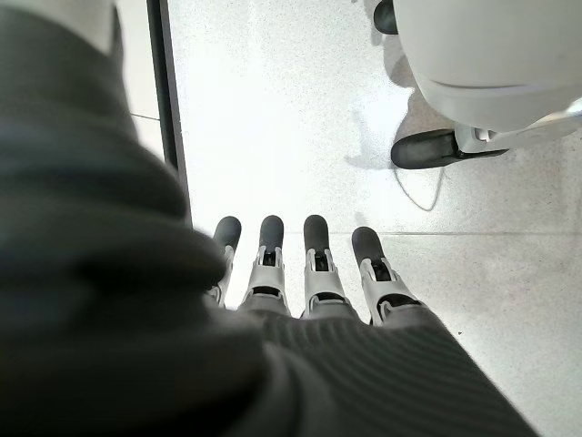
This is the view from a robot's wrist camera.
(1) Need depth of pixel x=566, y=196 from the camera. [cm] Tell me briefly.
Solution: Depth: 46.5 centimeters.
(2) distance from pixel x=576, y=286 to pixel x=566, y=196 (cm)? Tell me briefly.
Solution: Estimated: 16.5 centimeters.
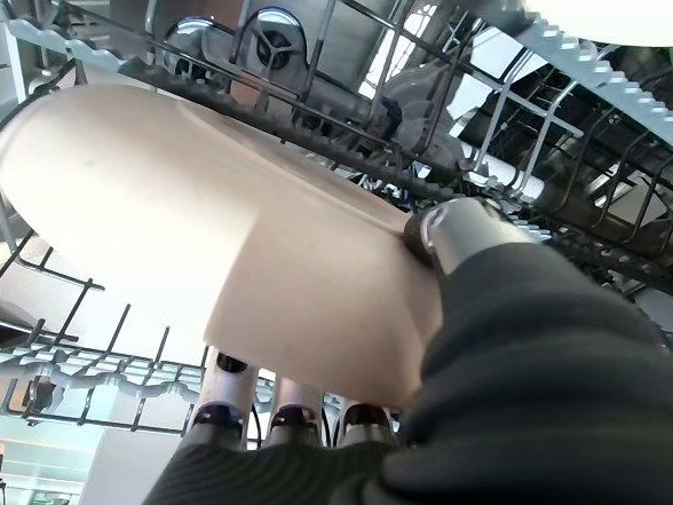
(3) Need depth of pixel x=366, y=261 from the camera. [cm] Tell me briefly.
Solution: Depth: 9.5 centimeters.
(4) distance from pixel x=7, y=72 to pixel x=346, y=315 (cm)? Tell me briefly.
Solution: Estimated: 19.4 centimeters.
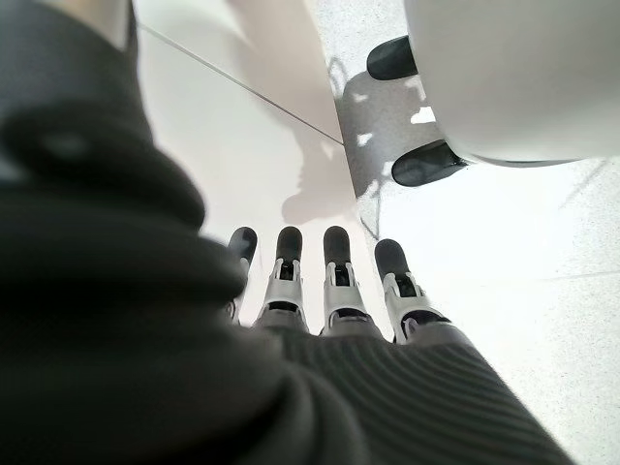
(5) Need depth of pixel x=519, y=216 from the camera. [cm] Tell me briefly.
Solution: Depth: 47.0 centimeters.
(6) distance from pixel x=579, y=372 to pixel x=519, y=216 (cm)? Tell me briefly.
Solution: Estimated: 26.7 centimeters.
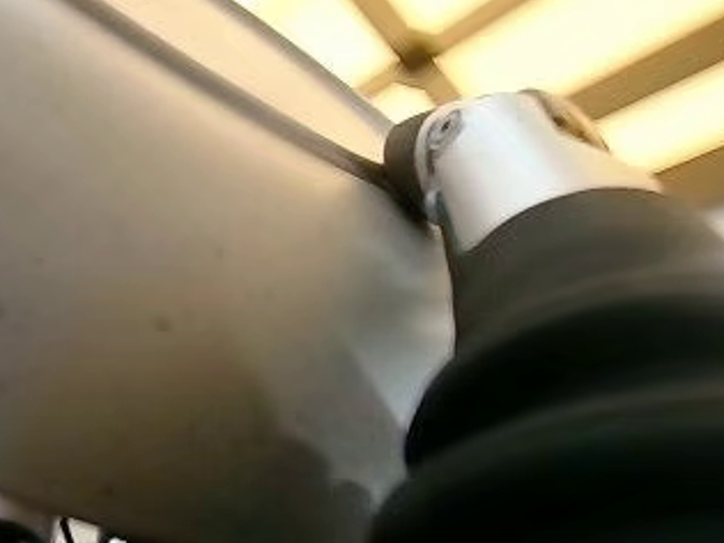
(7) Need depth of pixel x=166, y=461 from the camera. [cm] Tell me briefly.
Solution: Depth: 7.7 centimeters.
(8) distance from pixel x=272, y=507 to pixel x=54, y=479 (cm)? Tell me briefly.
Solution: Estimated: 2.5 centimeters.
